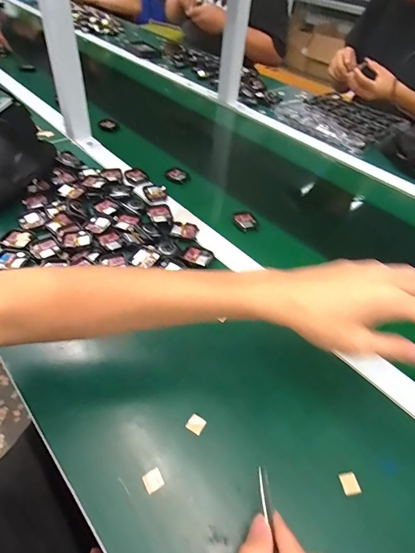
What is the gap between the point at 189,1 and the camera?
1.279 meters

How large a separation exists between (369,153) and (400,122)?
197 mm

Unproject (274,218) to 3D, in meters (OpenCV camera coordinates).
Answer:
(0.286, -0.248, 1.479)

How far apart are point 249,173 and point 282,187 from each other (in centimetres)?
14.9

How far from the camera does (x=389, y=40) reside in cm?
103.9

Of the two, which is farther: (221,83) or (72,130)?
(221,83)

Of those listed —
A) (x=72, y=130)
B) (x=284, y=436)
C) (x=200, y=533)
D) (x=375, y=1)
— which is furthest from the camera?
(x=375, y=1)

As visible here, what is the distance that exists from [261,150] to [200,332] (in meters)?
1.023

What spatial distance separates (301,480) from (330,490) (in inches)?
1.17

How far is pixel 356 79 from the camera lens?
0.971 m

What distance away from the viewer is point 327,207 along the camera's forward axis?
1400mm

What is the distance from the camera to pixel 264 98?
98.2 cm

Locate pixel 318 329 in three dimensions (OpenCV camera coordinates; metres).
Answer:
(0.093, 0.045, 0.292)

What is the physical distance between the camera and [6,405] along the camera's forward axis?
108.8 centimetres

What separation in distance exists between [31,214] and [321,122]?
727 millimetres

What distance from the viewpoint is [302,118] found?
89.9 centimetres

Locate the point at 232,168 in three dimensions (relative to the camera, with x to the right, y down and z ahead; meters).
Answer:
(0.096, -0.422, 1.349)

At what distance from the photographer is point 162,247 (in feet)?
1.680

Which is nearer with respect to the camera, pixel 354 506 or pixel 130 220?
pixel 354 506

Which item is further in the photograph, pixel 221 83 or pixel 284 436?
pixel 221 83

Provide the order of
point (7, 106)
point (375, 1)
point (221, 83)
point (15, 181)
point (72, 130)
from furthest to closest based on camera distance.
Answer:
point (375, 1), point (221, 83), point (72, 130), point (7, 106), point (15, 181)

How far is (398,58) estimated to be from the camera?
1049 mm

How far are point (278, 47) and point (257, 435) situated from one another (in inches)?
56.90
